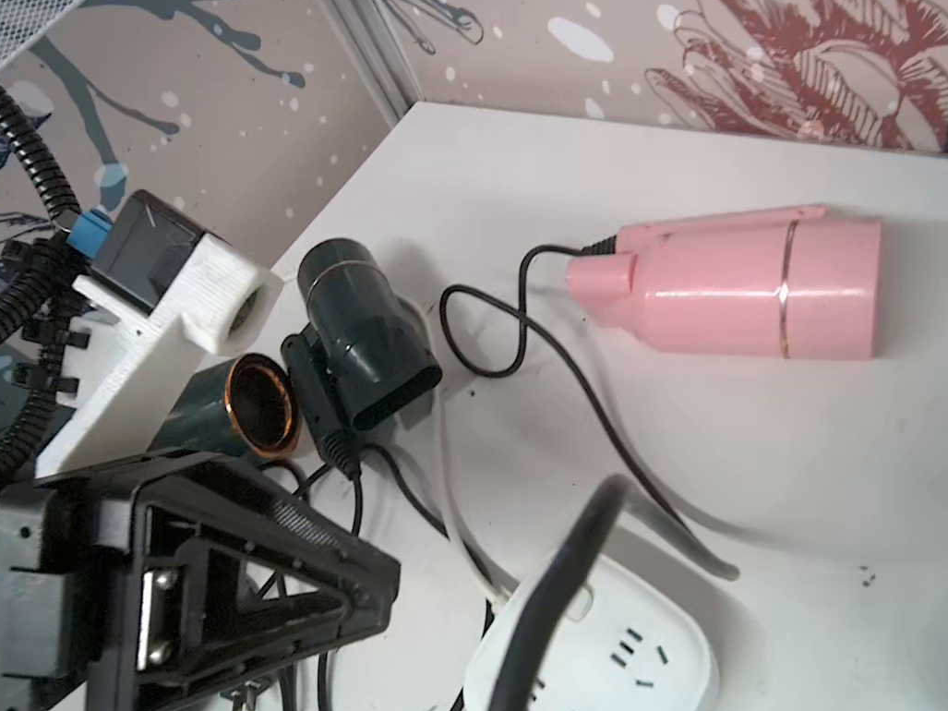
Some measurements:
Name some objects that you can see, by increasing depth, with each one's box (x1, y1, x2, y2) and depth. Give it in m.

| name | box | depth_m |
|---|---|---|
| pink hair dryer | [567, 206, 882, 360] | 0.299 |
| dark green hair dryer | [282, 239, 441, 476] | 0.422 |

